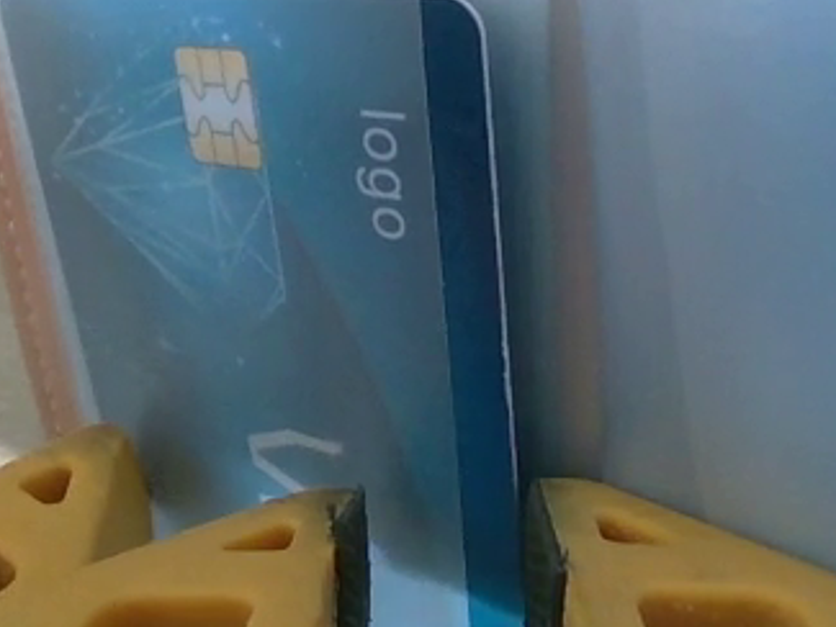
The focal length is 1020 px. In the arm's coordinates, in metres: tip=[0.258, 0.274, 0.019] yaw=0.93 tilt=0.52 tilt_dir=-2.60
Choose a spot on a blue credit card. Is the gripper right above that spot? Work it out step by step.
Blue credit card: at (281, 247)
Spot straight below the gripper: (454, 522)
Gap right in the picture ≈ -0.016 m
Gap up in the picture ≈ 0.025 m
Picture right, in the arm's axes = (cos(yaw), sin(yaw)) = (cos(0.93), sin(0.93)) = (0.598, 0.802)
Picture up, in the arm's axes = (-sin(yaw), cos(yaw)) = (-0.802, 0.598)
Move = gap right * picture right + gap up * picture up = -0.016 * (0.598, 0.802) + 0.025 * (-0.802, 0.598) = (-0.030, 0.002) m
Target = tip + move = (0.258, 0.274) + (-0.030, 0.002) = (0.228, 0.276) m
Length of the move = sqrt((-0.030)^2 + 0.002^2) = 0.030 m
Lined up (within 0.02 m)? 0.030 >= 0.02, so no
